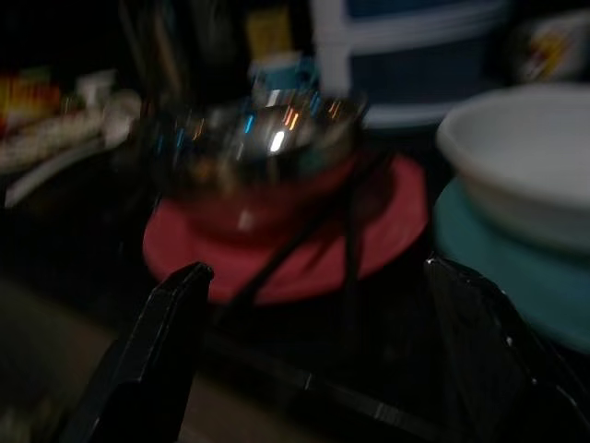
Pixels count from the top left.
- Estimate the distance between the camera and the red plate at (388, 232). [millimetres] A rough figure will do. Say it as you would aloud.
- Two hundred thirty-seven millimetres
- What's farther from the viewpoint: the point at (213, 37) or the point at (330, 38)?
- The point at (213, 37)
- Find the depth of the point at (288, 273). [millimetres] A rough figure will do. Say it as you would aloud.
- Two hundred twenty-four millimetres
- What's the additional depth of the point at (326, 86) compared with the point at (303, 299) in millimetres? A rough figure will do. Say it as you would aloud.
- Two hundred fifty-five millimetres
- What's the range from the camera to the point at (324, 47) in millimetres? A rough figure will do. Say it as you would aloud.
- Four hundred forty-three millimetres
